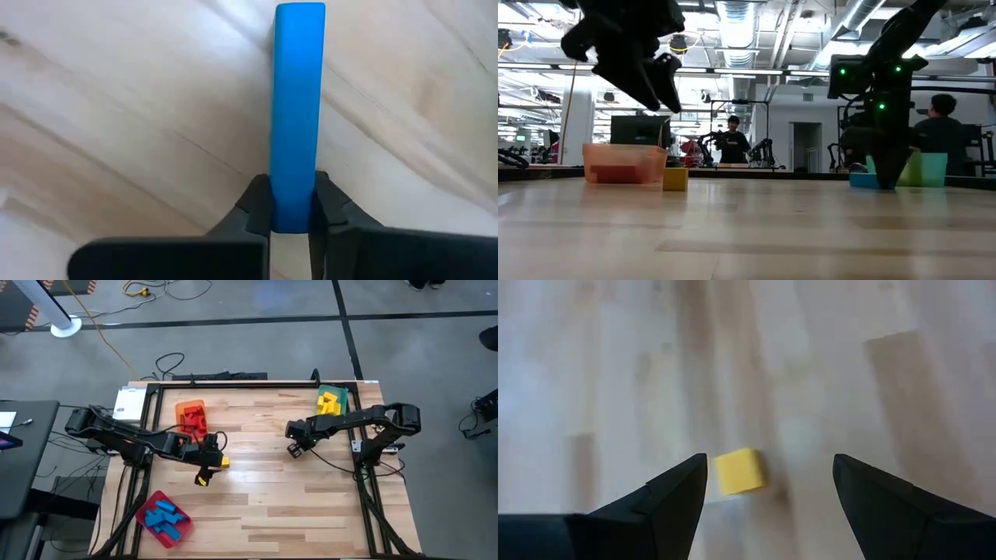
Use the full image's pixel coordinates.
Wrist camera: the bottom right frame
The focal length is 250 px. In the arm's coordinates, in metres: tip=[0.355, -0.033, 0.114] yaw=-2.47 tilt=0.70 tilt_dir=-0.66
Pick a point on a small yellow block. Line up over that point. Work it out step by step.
Small yellow block: pixel (737, 471)
Where the gripper would land: (787, 486)
Gap right in the image ≈ -0.033 m
Gap up in the image ≈ 0.008 m
Image right, in the arm's axes = (cos(yaw), sin(yaw)) = (cos(-2.47), sin(-2.47)) = (-0.783, -0.622)
Image up, in the arm's axes = (-sin(yaw), cos(yaw)) = (0.622, -0.783)
Move = gap right * image right + gap up * image up = -0.033 * (-0.783, -0.622) + 0.008 * (0.622, -0.783) = (0.031, 0.014) m
Goal = tip + move = (0.355, -0.033) + (0.031, 0.014) = (0.386, -0.019) m
Distance to move = sqrt(0.031^2 + 0.014^2) = 0.034 m
Lined up before the move (within 0.02 m)? 0.034 >= 0.02, so no
